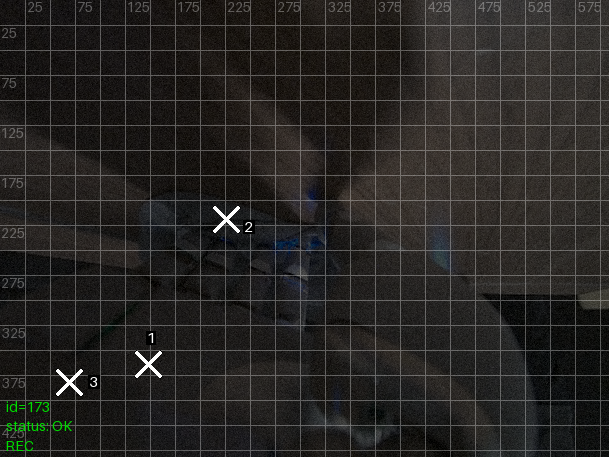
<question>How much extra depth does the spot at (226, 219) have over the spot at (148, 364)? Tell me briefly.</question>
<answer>The spot at (226, 219) is 72 mm farther back.</answer>
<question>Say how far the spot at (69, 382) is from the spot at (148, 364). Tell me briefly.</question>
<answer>That's roughly 14 mm.</answer>
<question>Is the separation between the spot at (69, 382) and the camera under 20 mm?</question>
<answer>no</answer>
